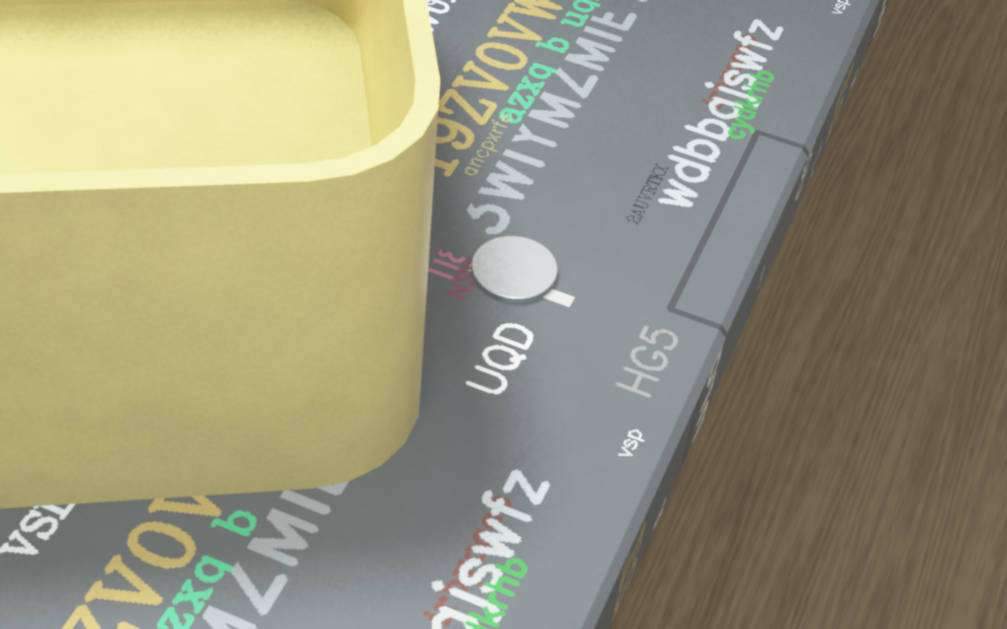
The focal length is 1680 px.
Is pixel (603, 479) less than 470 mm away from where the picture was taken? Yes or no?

yes

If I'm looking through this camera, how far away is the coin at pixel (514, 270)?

about 379 mm

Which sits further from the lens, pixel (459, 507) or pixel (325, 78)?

pixel (325, 78)

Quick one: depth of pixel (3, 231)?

about 274 mm

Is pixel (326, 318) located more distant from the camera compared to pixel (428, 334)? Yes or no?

no

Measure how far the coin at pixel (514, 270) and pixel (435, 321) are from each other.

about 23 mm

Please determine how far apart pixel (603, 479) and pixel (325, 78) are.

about 135 mm

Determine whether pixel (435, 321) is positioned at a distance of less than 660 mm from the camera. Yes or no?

yes

